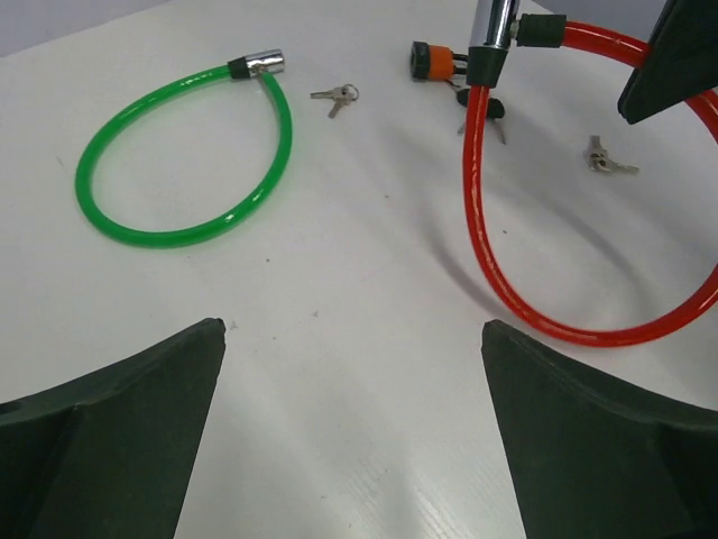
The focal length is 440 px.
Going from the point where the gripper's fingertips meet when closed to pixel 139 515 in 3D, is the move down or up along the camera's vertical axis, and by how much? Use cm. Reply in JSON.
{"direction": "down", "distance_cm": 3.4}

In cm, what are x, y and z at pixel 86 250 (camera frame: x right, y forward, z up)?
(-22.4, 35.2, 2.0)

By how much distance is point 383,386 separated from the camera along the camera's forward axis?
11.97 inches

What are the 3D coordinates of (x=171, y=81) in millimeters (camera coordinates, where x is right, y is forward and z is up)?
(-204, 460, 207)

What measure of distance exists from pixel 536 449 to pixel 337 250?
268mm

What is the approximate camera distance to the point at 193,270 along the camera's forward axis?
1.134 ft

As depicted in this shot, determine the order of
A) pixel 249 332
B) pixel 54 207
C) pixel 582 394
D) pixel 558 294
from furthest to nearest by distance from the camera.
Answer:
pixel 54 207, pixel 558 294, pixel 249 332, pixel 582 394

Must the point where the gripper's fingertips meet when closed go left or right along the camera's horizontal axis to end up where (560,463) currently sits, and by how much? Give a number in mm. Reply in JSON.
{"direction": "right", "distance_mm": 47}

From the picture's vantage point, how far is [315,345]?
0.318m

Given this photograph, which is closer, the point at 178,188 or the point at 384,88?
the point at 178,188

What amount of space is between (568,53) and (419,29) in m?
0.179

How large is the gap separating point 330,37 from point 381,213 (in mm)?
265

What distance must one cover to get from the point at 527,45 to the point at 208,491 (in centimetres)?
33.5

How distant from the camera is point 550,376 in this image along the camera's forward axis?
9.8 cm

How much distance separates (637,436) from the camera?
0.067 metres

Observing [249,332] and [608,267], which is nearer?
[249,332]

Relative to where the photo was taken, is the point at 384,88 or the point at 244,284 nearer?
the point at 244,284

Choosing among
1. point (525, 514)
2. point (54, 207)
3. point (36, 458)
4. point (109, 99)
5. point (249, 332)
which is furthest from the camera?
point (109, 99)

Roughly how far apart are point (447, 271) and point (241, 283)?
163 mm

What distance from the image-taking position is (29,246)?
352 millimetres

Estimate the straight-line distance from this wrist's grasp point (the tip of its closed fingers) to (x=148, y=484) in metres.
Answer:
0.074

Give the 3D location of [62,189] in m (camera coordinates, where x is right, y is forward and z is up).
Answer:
(-0.266, 0.382, 0.077)

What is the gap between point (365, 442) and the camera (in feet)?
0.936

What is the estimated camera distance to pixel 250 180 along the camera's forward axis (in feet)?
1.291

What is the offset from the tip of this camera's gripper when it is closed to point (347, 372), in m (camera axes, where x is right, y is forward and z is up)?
(-0.007, 0.159, -0.049)

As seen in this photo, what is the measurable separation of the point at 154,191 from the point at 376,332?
23.5cm

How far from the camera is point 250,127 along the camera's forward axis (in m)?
0.428
